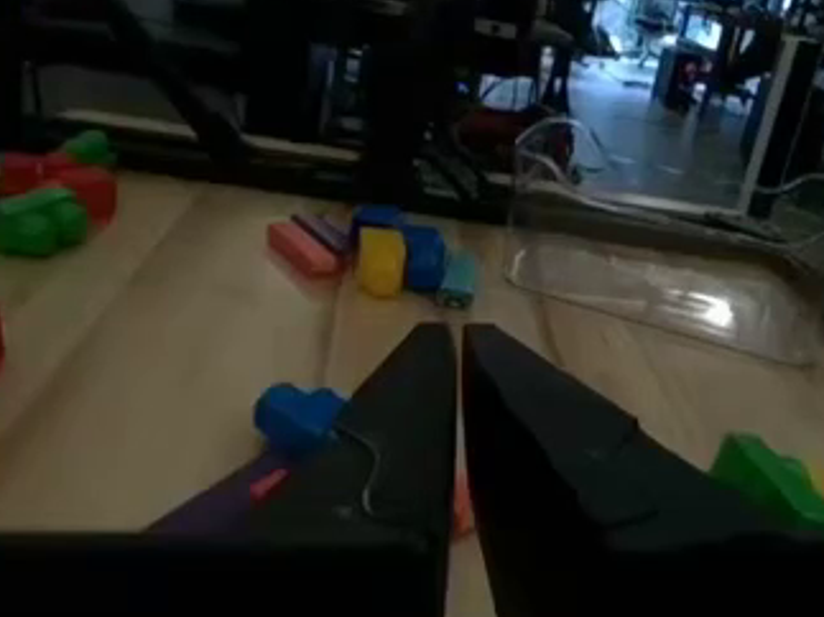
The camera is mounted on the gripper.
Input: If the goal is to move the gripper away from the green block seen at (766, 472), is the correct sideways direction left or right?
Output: left
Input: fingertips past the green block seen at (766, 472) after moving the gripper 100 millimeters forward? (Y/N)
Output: N
